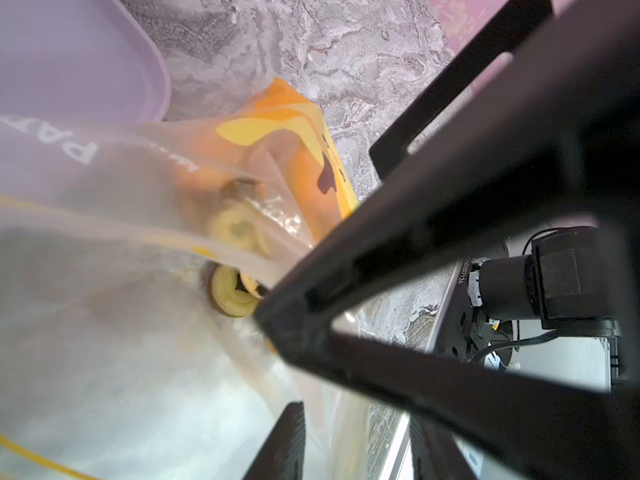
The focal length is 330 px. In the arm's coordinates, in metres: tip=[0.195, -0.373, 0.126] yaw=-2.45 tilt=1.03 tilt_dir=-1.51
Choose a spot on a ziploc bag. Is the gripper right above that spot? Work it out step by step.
Ziploc bag: at (86, 403)
Going straight down, the gripper lands at: (207, 379)
Offset right in the picture ≈ -0.049 m
Offset up in the picture ≈ -0.005 m
Picture right, in the arm's axes = (cos(yaw), sin(yaw)) = (cos(-2.45), sin(-2.45)) = (-0.770, -0.638)
Picture up, in the arm's axes = (-sin(yaw), cos(yaw)) = (0.638, -0.770)
Move = offset right · picture right + offset up · picture up = -0.049 · (-0.770, -0.638) + (-0.005) · (0.638, -0.770) = (0.035, 0.035) m
Target = tip + move = (0.195, -0.373) + (0.035, 0.035) = (0.230, -0.338) m
Length of the move = √(0.035² + 0.035²) = 0.049 m
Lined up (within 0.02 m)? 0.049 ≥ 0.02, so no
